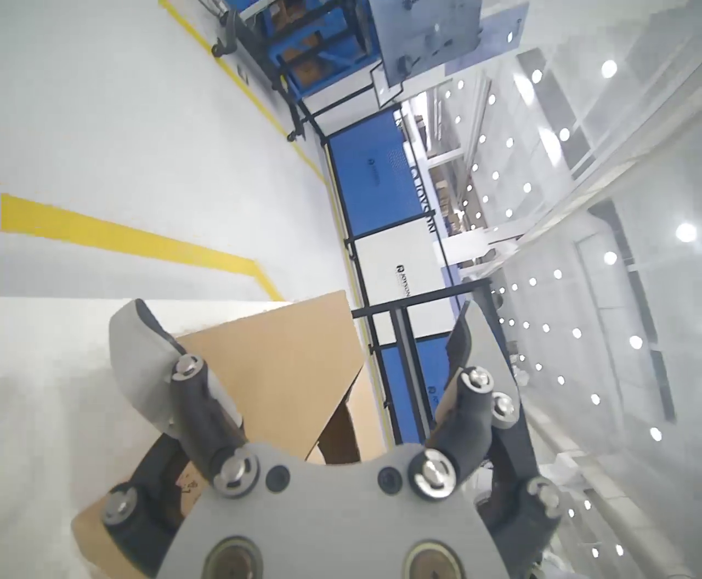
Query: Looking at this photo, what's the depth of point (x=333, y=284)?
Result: I'd estimate 273.0 cm.
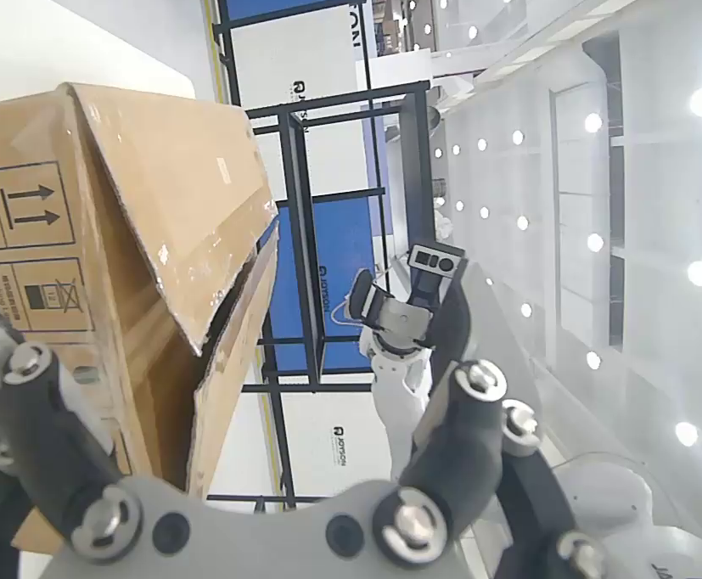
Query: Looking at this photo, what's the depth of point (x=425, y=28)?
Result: I'd estimate 485.6 cm.
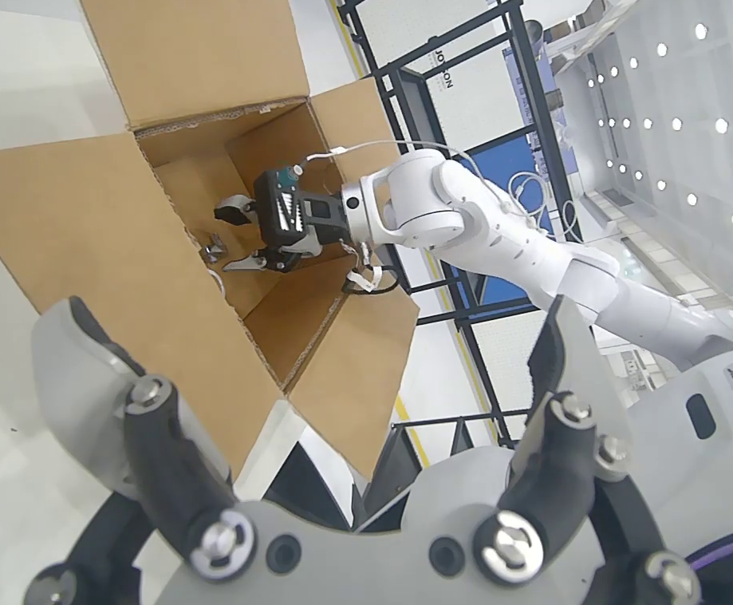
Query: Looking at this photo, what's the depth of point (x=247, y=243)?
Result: I'd estimate 55.5 cm.
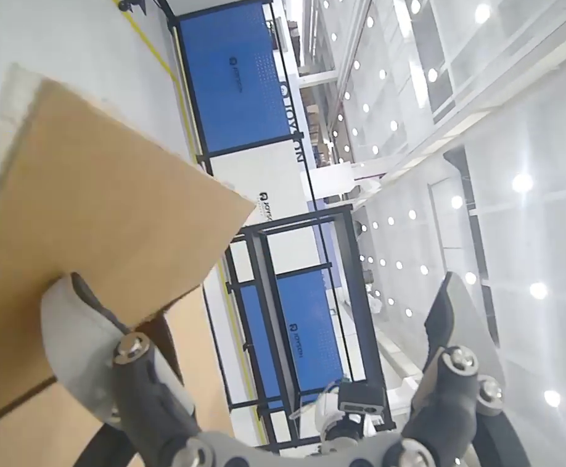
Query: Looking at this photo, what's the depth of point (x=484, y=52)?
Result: I'd estimate 341.7 cm.
